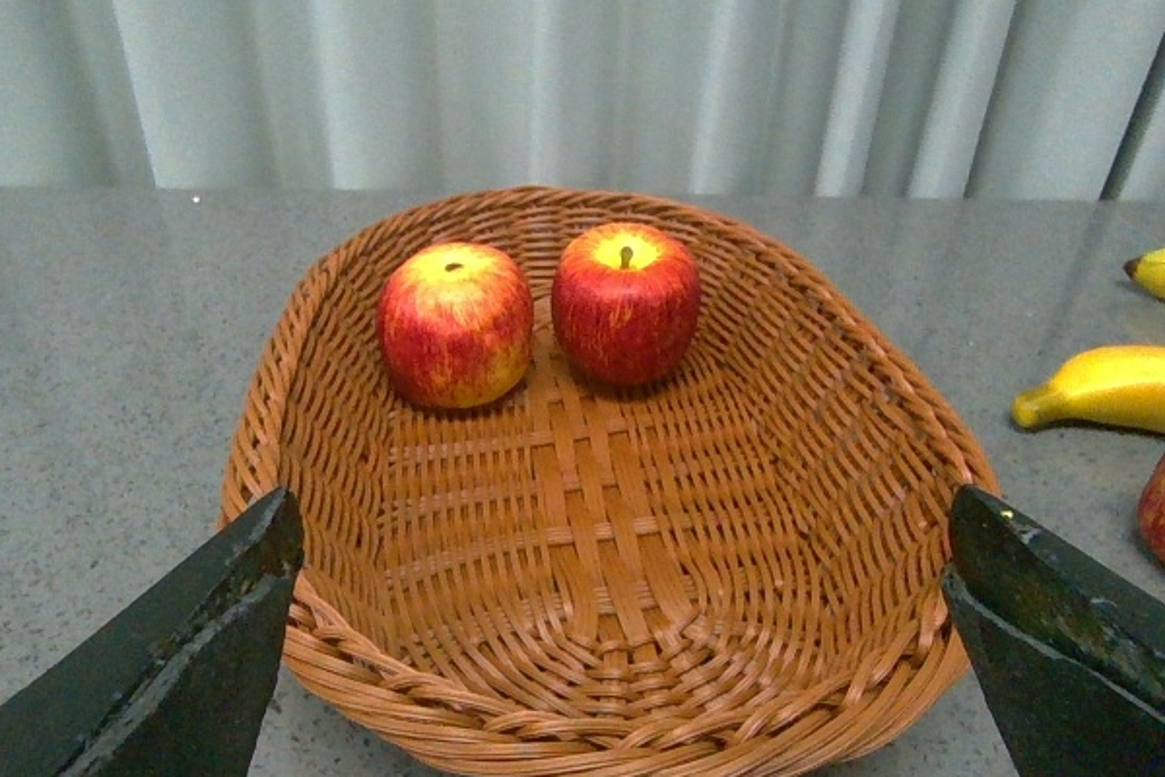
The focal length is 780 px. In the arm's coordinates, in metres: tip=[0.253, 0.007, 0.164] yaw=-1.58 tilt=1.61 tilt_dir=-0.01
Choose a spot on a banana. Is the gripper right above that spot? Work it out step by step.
Banana: pixel (1111, 385)
Going straight down, the gripper lands: below the picture
Error right in the picture ≈ 0.261 m
Error up in the picture ≈ 0.229 m
Picture right, in the arm's axes = (cos(yaw), sin(yaw)) = (cos(-1.58), sin(-1.58)) = (-0.009, -1.000)
Picture up, in the arm's axes = (-sin(yaw), cos(yaw)) = (1.000, -0.009)
Move = error right × picture right + error up × picture up = 0.261 × (-0.009, -1.000) + 0.229 × (1.000, -0.009) = (0.227, -0.263) m
Goal = tip + move = (0.253, 0.007) + (0.227, -0.263) = (0.480, -0.256) m
Length of the move = √(0.227² + (-0.263)²) = 0.347 m
Lined up (within 0.02 m)? 0.347 ≥ 0.02, so no
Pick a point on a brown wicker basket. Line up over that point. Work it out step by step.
Brown wicker basket: pixel (575, 583)
Going straight down, the gripper lands: below the picture
Error right in the picture ≈ 0.006 m
Error up in the picture ≈ 0.116 m
Picture right, in the arm's axes = (cos(yaw), sin(yaw)) = (cos(-1.58), sin(-1.58)) = (-0.009, -1.000)
Picture up, in the arm's axes = (-sin(yaw), cos(yaw)) = (1.000, -0.009)
Move = error right × picture right + error up × picture up = 0.006 × (-0.009, -1.000) + 0.116 × (1.000, -0.009) = (0.116, -0.007) m
Goal = tip + move = (0.253, 0.007) + (0.116, -0.007) = (0.369, 0.000) m
Length of the move = √(0.116² + (-0.007)²) = 0.116 m
Lined up already (within 0.02 m)? 0.116 ≥ 0.02, so no
